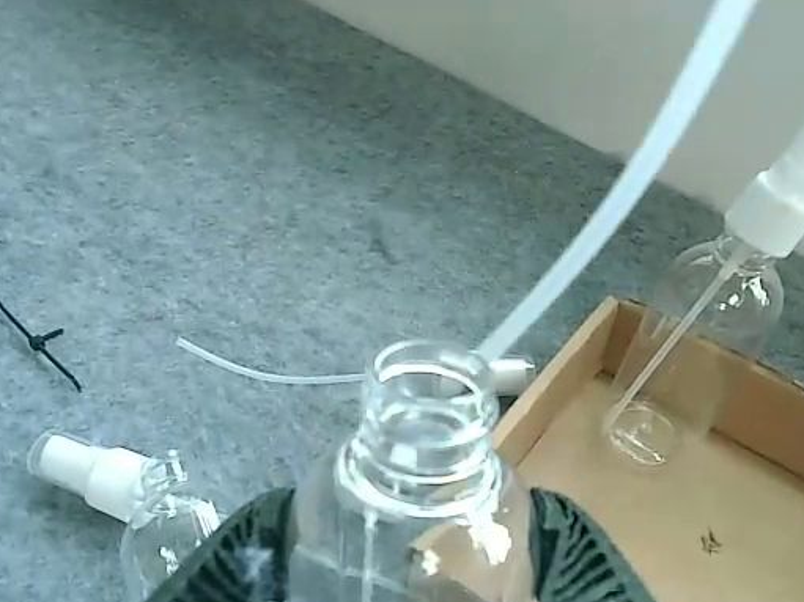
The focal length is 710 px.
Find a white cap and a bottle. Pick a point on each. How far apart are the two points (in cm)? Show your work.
White cap: pixel (779, 205), depth ~ 21.4 cm
Bottle: pixel (719, 296), depth ~ 24.0 cm
Gap across the image ~ 2.6 cm
Depth gap = 24.0 - 21.4 = 2.6 cm
Straight-line distance = sqrt(gap across the image**2 + depth gap**2) = sqrt(2.6**2 + 2.6**2) = 3.7 cm
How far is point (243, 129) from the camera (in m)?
0.43
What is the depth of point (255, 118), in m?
0.45
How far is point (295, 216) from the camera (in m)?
0.38
